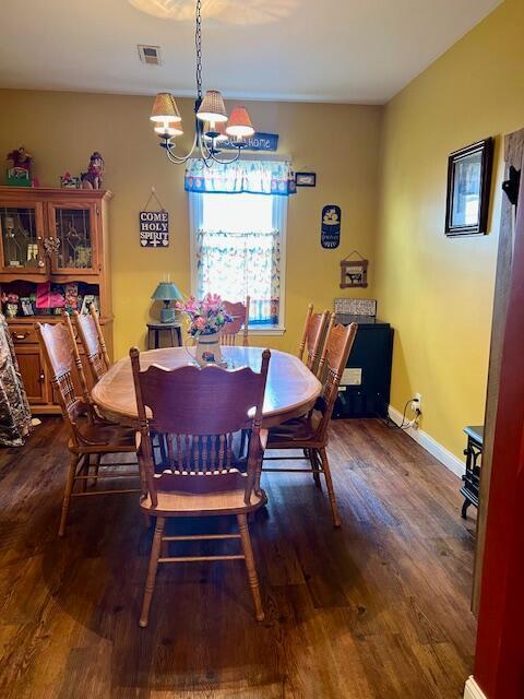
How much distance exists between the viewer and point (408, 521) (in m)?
2.56

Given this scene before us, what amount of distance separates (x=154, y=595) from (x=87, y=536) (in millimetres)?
588

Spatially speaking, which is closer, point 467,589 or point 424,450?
point 467,589

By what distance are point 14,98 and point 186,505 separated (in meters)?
3.91

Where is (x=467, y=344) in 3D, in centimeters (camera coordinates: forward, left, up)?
(301, -126, 3)

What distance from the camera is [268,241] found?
14.8ft

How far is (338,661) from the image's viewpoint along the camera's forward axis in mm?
1676

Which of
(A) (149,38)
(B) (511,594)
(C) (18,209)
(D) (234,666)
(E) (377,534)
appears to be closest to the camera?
(B) (511,594)

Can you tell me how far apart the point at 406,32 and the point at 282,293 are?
88.2 inches

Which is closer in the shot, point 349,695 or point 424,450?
point 349,695

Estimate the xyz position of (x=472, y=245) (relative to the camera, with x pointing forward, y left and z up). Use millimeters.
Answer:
(2955, -1261, 626)

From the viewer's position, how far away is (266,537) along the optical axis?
2.40 meters

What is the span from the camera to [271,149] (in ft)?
14.2

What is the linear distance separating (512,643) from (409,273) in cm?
291

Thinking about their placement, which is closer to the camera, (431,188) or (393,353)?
(431,188)

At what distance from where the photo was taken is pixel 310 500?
278 centimetres

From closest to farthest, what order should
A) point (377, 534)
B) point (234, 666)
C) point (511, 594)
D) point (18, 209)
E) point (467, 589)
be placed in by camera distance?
1. point (511, 594)
2. point (234, 666)
3. point (467, 589)
4. point (377, 534)
5. point (18, 209)

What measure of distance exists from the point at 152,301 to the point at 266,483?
2177mm

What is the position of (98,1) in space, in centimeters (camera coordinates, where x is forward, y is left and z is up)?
(265, 88, 187)

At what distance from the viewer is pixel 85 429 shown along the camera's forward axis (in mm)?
2586

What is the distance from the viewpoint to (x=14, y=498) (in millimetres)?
2760

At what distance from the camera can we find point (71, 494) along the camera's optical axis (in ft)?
7.95

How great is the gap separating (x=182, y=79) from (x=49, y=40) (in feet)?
3.26
